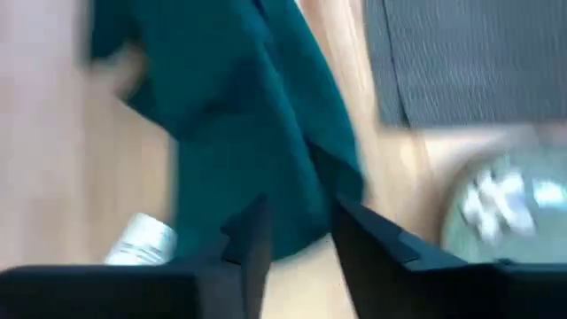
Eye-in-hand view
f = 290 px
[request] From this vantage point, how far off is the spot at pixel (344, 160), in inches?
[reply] Approximately 10.5 inches
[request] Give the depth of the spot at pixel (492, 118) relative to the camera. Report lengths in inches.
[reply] Approximately 10.9 inches
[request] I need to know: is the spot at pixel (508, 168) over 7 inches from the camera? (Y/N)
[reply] Y
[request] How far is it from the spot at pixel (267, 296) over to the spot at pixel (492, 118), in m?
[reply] Approximately 0.270 meters
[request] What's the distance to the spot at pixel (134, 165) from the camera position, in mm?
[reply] Approximately 277 millimeters
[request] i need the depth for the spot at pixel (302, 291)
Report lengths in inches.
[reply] Approximately 9.7 inches
